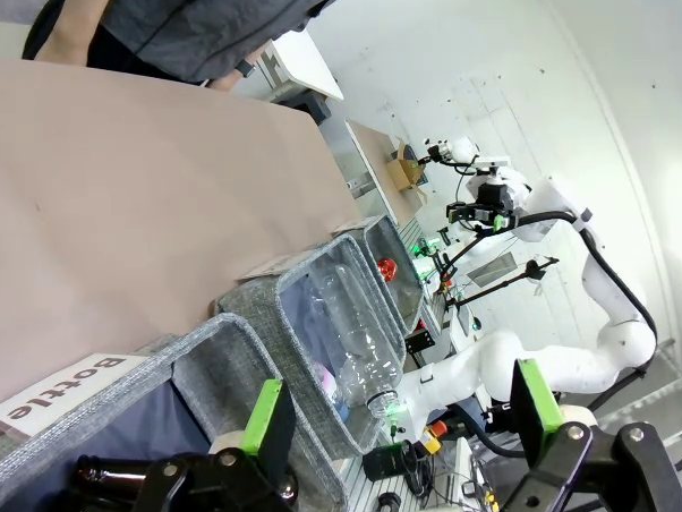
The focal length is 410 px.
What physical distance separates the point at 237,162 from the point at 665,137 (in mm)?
2789

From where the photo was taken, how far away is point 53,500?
18.7cm

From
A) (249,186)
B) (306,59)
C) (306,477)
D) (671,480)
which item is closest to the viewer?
(671,480)

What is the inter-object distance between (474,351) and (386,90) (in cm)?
335.0

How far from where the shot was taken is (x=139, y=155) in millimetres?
414

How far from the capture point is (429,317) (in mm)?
2080

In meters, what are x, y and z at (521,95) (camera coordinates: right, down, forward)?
(1.587, -1.436, 3.201)

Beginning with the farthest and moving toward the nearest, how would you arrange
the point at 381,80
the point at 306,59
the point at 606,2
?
the point at 381,80 → the point at 606,2 → the point at 306,59

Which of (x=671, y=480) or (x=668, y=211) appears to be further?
(x=668, y=211)

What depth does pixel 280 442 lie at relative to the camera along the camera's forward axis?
11.7 cm

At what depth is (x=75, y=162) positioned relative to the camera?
325 mm

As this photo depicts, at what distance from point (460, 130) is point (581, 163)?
44.42 inches

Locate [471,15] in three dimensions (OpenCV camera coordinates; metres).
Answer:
(1.215, -2.287, 3.275)

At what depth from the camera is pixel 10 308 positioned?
0.22 m

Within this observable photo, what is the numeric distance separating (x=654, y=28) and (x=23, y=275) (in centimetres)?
297.1

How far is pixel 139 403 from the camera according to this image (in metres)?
0.29

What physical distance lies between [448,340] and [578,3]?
2870mm

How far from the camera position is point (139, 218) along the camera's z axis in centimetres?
38.2

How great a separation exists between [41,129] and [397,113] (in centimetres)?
372.4

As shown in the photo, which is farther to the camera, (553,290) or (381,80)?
(381,80)

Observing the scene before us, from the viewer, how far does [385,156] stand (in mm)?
2456

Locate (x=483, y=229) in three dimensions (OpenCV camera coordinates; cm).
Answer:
(30.5, -5.9, 84.1)

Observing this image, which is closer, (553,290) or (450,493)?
(450,493)
